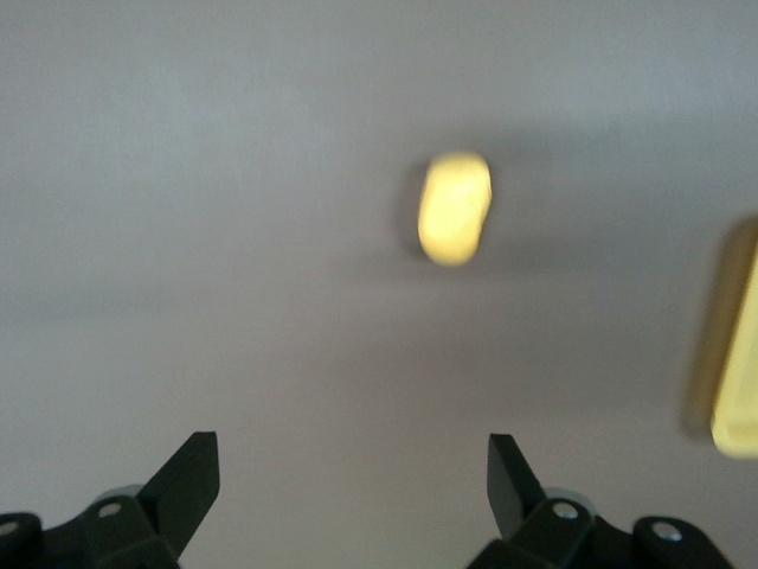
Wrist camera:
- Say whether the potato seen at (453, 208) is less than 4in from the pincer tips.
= no
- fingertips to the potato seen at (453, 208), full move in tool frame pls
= right: 2.6in, up: 4.3in and forward: 8.6in
